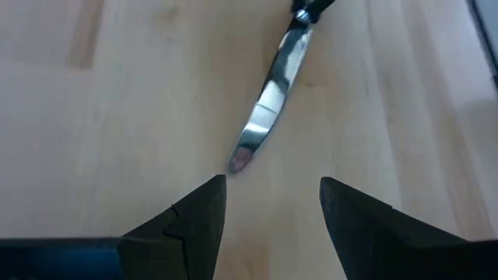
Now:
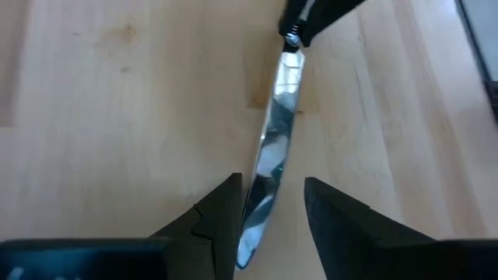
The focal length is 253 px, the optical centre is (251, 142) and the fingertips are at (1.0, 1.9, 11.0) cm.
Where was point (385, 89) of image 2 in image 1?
[390, 76]
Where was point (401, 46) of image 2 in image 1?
[407, 40]
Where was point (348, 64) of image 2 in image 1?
[356, 49]
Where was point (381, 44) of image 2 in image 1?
[388, 37]
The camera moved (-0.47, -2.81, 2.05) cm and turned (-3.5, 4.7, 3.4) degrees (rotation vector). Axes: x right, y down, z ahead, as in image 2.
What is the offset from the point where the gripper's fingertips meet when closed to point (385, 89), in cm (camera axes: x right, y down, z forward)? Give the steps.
Match in image 1: (390, 76)
Lens distortion: small
With the camera's turn undone = (390, 76) rotated by (3.5, -4.7, -3.4) degrees = (362, 55)
Parallax in y = 55 − 89 = -34 px
Pixels from centre = 55 − 142 = -87 px
Depth = (focal length × move down − pixels from centre × move ahead) / parallax = (253 × (-2.81) − (-87) × 2.05) / (-34) = (-710.93 − (-178.35)) / (-34) = -532.58 / (-34) = 15.7 cm
Right of the camera = (x − centre x) × depth / focal length = (385 − 251) × 15.7 / 253 = 8.3 cm
Down from the camera = (y − centre y) × depth / focal length = (89 − 142) × 15.7 / 253 = -3.3 cm
From the fingertips = (right, down, depth) − fingertips = (8.3, -3.3, 15.7) − (1.0, 1.9, 11.0) = (7.3, -5.2, 4.7) cm
Between the fingers? no
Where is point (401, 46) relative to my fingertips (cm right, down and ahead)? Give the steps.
Match in image 1: (407, 40)
Lens distortion: small
With the camera's turn undone = (407, 40) rotated by (3.5, -4.7, -3.4) degrees = (377, 18)
Parallax in y = 18 − 46 = -28 px
Pixels from centre = 18 − 142 = -124 px
Depth = (focal length × move down − pixels from centre × move ahead) / parallax = (253 × (-2.81) − (-124) × 2.05) / (-28) = (-710.93 − (-254.2)) / (-28) = -456.73 / (-28) = 16.3 cm
Right of the camera ≈ 9.8 cm
Down from the camera ≈ -6.3 cm
From the fingertips = (right, down, depth) − fingertips = (9.8, -6.3, 16.3) − (1.0, 1.9, 11.0) = (8.8, -8.2, 5.3) cm
Between the fingers? no
